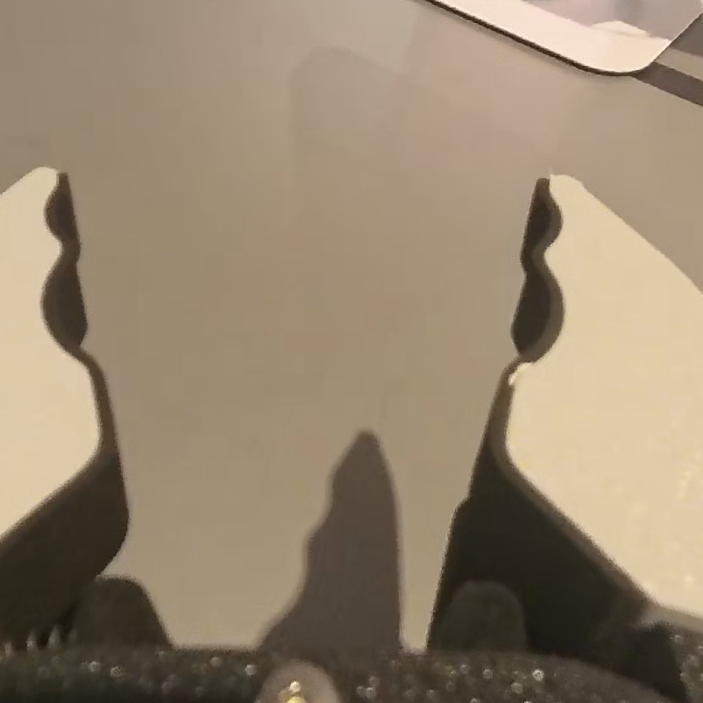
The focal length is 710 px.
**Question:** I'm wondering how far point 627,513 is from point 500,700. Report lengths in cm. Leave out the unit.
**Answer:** 2.5

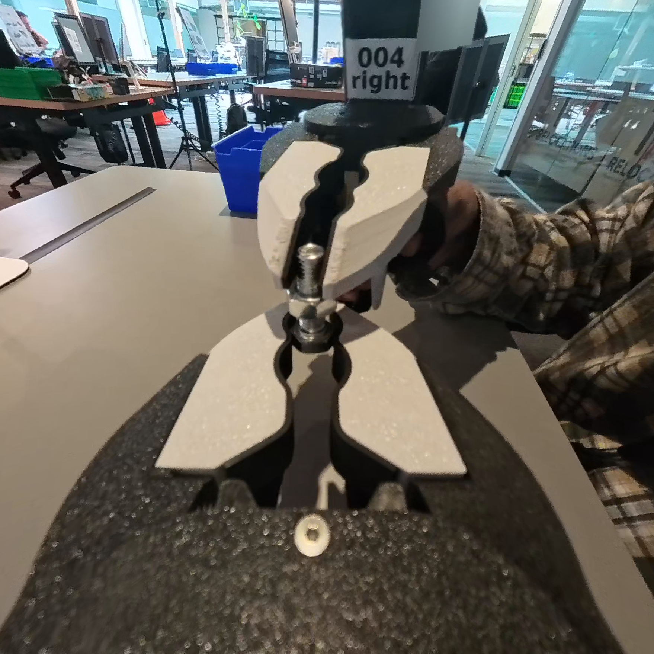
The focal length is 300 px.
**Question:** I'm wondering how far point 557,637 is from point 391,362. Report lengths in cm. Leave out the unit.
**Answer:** 6.2

